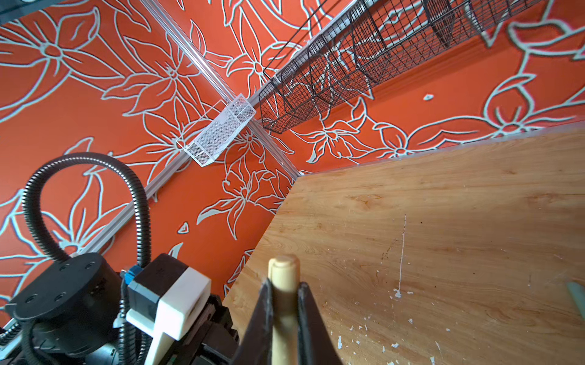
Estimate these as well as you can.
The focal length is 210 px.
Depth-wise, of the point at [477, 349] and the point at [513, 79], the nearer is the point at [477, 349].
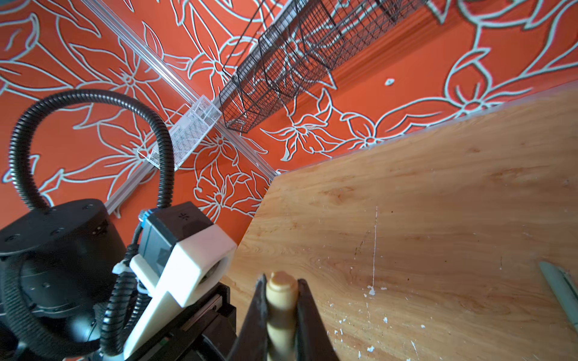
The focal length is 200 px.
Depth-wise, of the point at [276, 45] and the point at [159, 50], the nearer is the point at [276, 45].
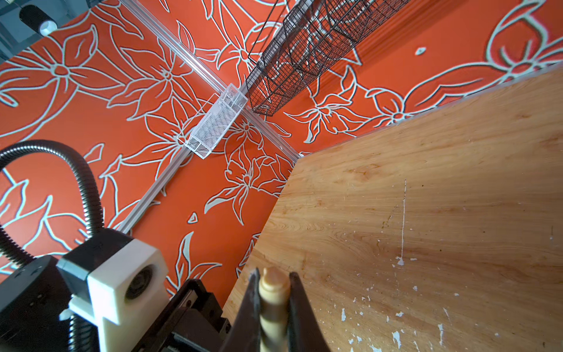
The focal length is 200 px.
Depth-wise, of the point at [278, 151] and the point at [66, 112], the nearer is the point at [66, 112].
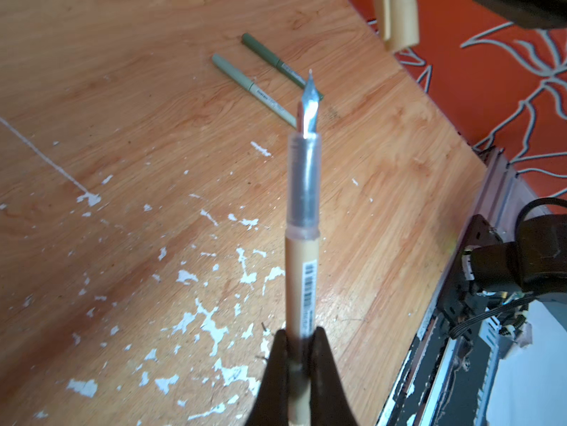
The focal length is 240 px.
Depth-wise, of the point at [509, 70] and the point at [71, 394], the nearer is the point at [71, 394].
